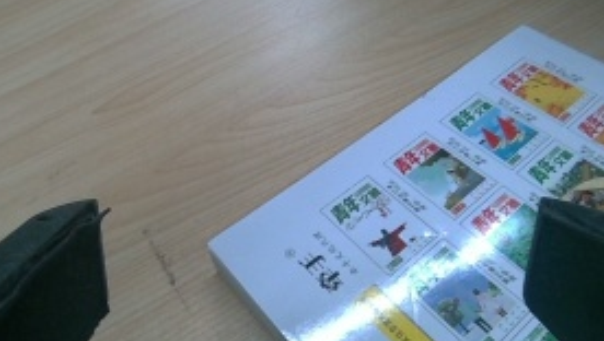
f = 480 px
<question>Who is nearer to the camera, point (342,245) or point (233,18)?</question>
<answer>point (342,245)</answer>
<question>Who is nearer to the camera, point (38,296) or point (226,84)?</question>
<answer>point (38,296)</answer>
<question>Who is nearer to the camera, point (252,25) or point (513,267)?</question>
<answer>point (513,267)</answer>
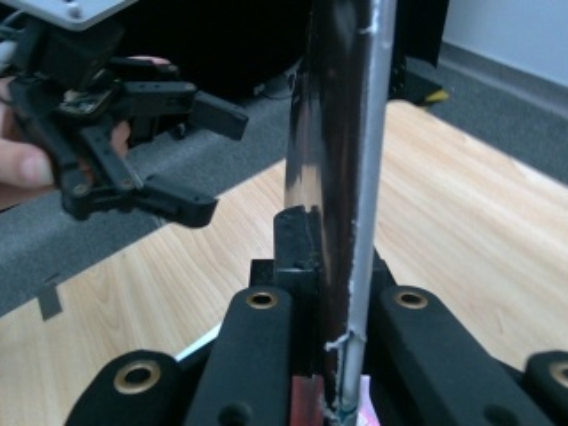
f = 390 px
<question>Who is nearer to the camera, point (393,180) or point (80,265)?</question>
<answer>point (393,180)</answer>
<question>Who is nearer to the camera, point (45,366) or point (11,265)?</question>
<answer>point (45,366)</answer>
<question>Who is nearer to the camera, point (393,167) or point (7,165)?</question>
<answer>point (7,165)</answer>
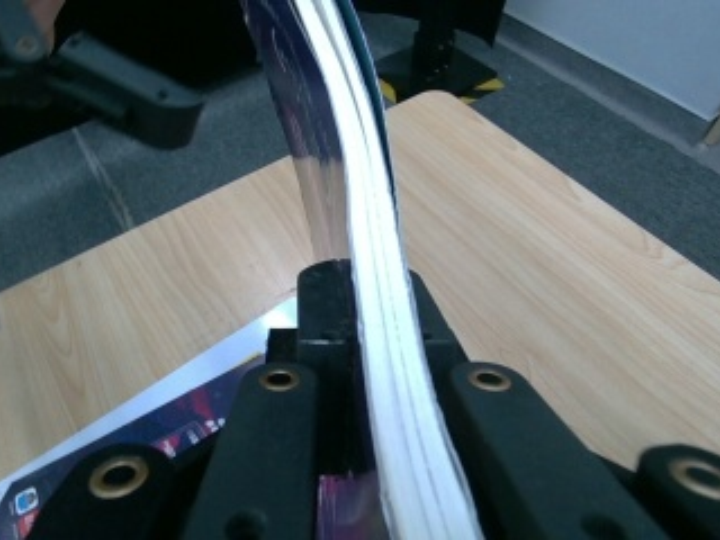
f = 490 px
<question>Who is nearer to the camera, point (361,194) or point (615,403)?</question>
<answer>point (361,194)</answer>
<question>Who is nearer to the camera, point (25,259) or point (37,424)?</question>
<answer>point (37,424)</answer>
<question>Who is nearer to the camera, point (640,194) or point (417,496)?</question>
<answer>point (417,496)</answer>
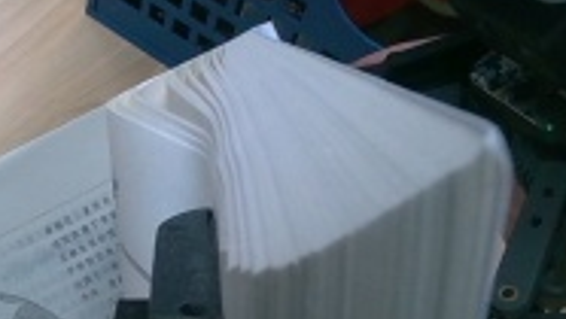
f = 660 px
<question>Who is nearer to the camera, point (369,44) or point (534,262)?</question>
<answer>point (534,262)</answer>
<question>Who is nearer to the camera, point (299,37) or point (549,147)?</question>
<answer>point (549,147)</answer>
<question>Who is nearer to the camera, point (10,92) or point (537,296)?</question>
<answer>point (537,296)</answer>
